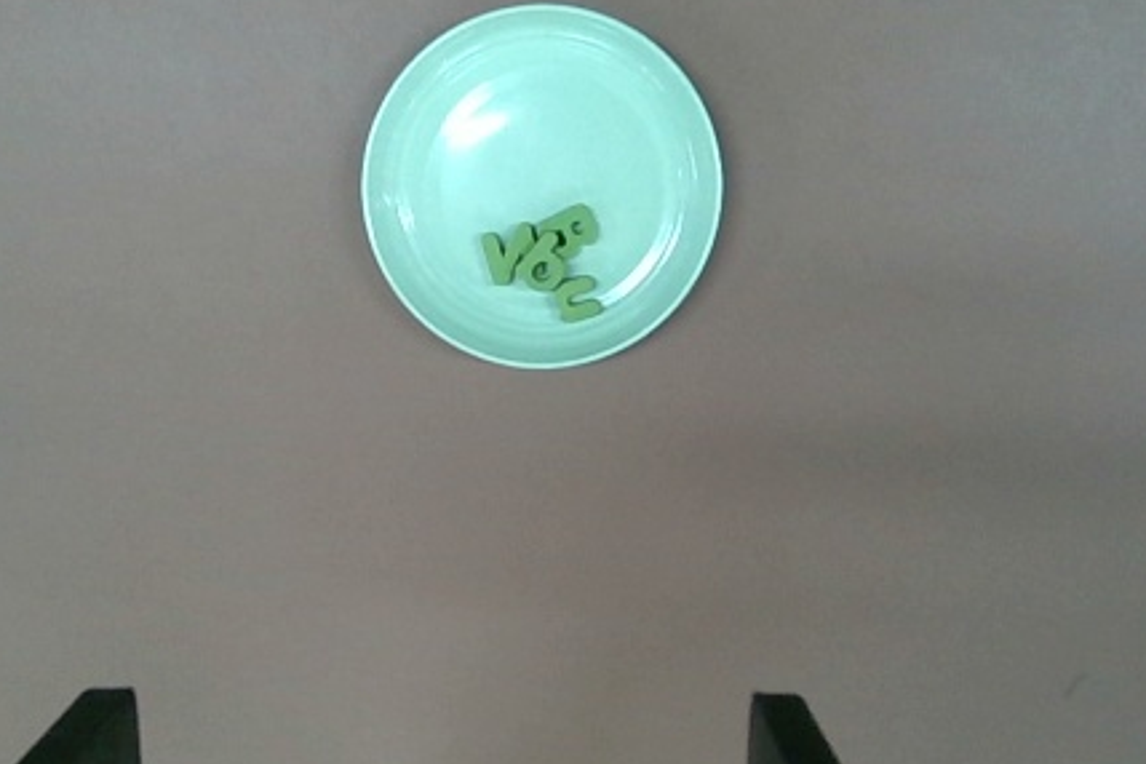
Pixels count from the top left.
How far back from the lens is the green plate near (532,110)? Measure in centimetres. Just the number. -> 58.6
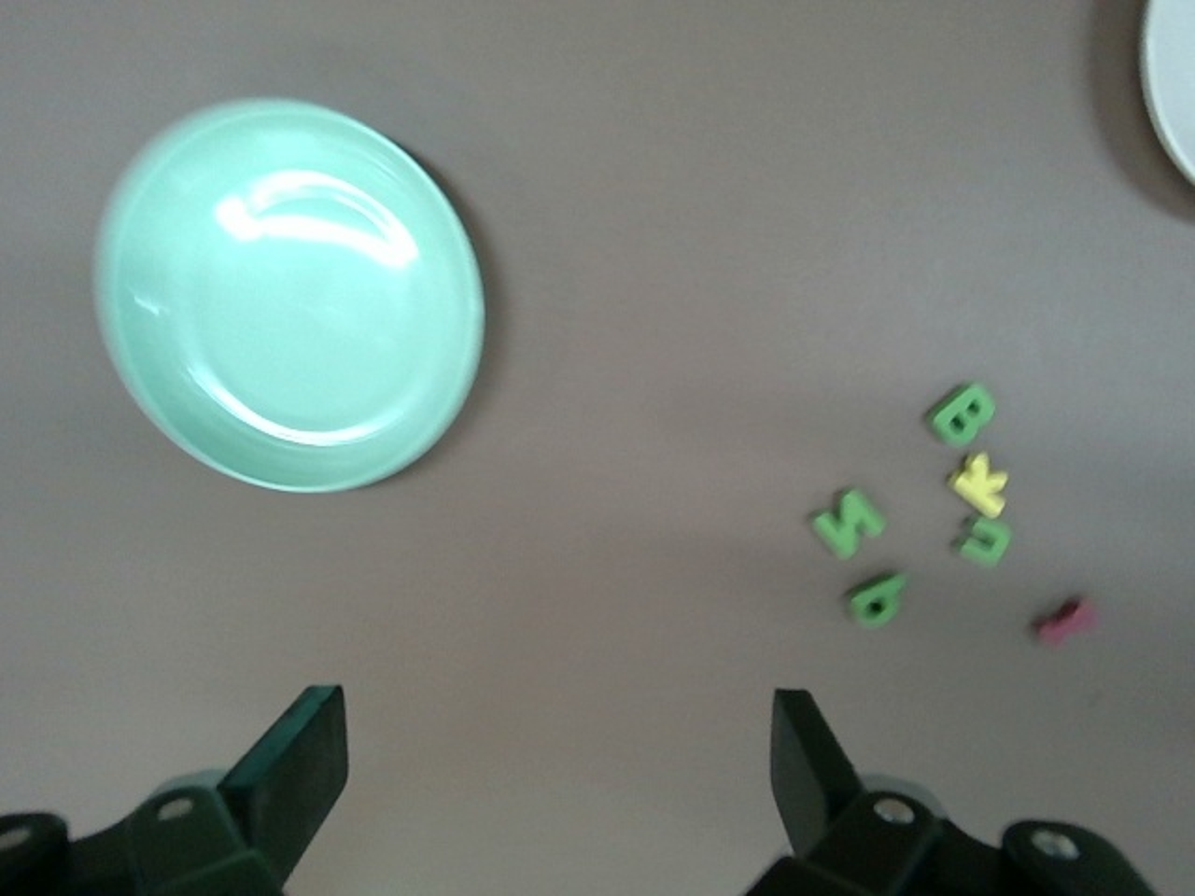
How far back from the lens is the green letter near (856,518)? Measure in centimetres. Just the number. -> 41.7
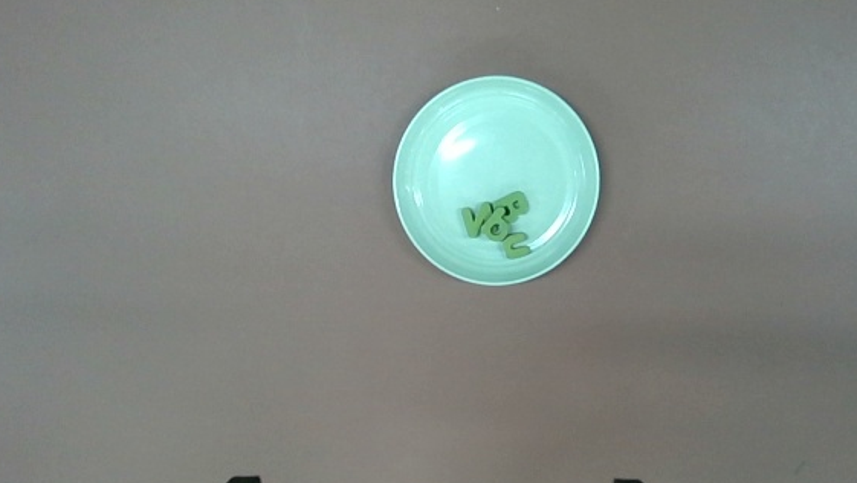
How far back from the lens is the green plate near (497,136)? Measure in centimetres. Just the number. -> 58.3
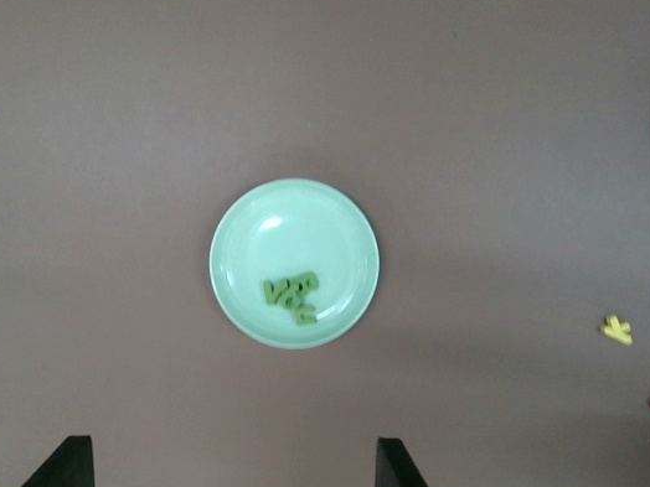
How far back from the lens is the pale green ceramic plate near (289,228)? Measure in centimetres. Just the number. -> 58.2
